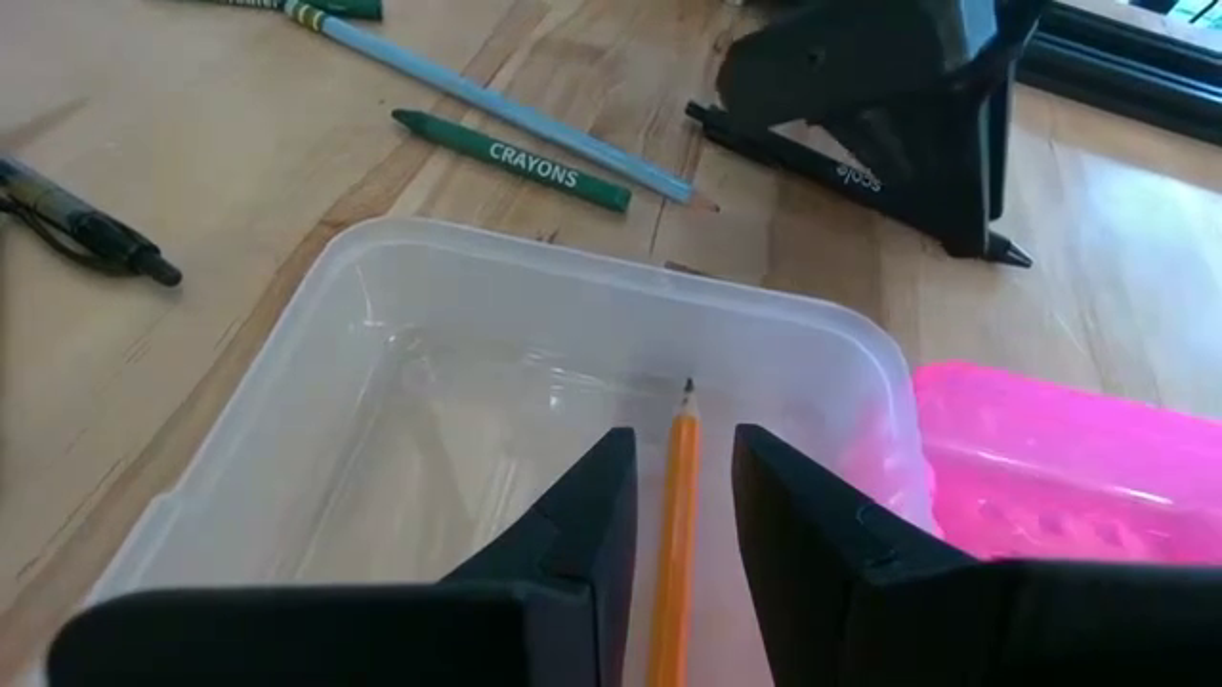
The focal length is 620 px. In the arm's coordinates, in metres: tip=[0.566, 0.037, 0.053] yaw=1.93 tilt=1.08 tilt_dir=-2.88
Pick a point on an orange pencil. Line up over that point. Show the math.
Orange pencil: pixel (673, 516)
Going straight down, the gripper lands at: (630, 552)
Gap right in the image ≈ 0.009 m
Gap up in the image ≈ 0.007 m
Image right, in the arm's axes = (cos(yaw), sin(yaw)) = (cos(1.93), sin(1.93)) = (-0.352, 0.936)
Image up, in the arm's axes = (-sin(yaw), cos(yaw)) = (-0.936, -0.352)
Move = gap right · image right + gap up · image up = 0.009 · (-0.352, 0.936) + 0.007 · (-0.936, -0.352) = (-0.010, 0.006) m
New position = tip + move = (0.566, 0.037) + (-0.010, 0.006) = (0.556, 0.043) m
Distance to move = √((-0.010)² + 0.006²) = 0.012 m
Lined up before the move (within 0.02 m)? 0.012 < 0.02, so yes
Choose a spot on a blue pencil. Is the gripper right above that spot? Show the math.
Blue pencil: pixel (516, 115)
Going straight down, the gripper lands at: (630, 552)
Gap right in the image ≈ -0.043 m
Gap up in the image ≈ 0.155 m
Image right, in the arm's axes = (cos(yaw), sin(yaw)) = (cos(1.93), sin(1.93)) = (-0.352, 0.936)
Image up, in the arm's axes = (-sin(yaw), cos(yaw)) = (-0.936, -0.352)
Move = gap right · image right + gap up · image up = -0.043 · (-0.352, 0.936) + 0.155 · (-0.936, -0.352) = (-0.130, -0.095) m
New position = tip + move = (0.566, 0.037) + (-0.130, -0.095) = (0.436, -0.058) m
Distance to move = √((-0.130)² + (-0.095)²) = 0.161 m
Lined up (within 0.02 m)? 0.161 ≥ 0.02, so no
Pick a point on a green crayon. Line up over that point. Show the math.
Green crayon: pixel (510, 157)
Going straight down, the gripper lands at: (630, 552)
Gap right in the image ≈ -0.042 m
Gap up in the image ≈ 0.128 m
Image right, in the arm's axes = (cos(yaw), sin(yaw)) = (cos(1.93), sin(1.93)) = (-0.352, 0.936)
Image up, in the arm's axes = (-sin(yaw), cos(yaw)) = (-0.936, -0.352)
Move = gap right · image right + gap up · image up = -0.042 · (-0.352, 0.936) + 0.128 · (-0.936, -0.352) = (-0.105, -0.084) m
New position = tip + move = (0.566, 0.037) + (-0.105, -0.084) = (0.461, -0.047) m
Distance to move = √((-0.105)² + (-0.084)²) = 0.134 m
Lined up before the move (within 0.02 m)? 0.134 ≥ 0.02, so no
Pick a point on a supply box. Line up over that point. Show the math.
Supply box: pixel (382, 287)
Going straight down, the gripper lands at: (630, 552)
Gap right in the image ≈ -0.065 m
Gap up in the image ≈ 0.052 m
Image right, in the arm's axes = (cos(yaw), sin(yaw)) = (cos(1.93), sin(1.93)) = (-0.352, 0.936)
Image up, in the arm's axes = (-sin(yaw), cos(yaw)) = (-0.936, -0.352)
Move = gap right · image right + gap up · image up = -0.065 · (-0.352, 0.936) + 0.052 · (-0.936, -0.352) = (-0.026, -0.079) m
New position = tip + move = (0.566, 0.037) + (-0.026, -0.079) = (0.540, -0.042) m
Distance to move = √((-0.026)² + (-0.079)²) = 0.083 m
Lined up before the move (within 0.02 m)? 0.083 ≥ 0.02, so no
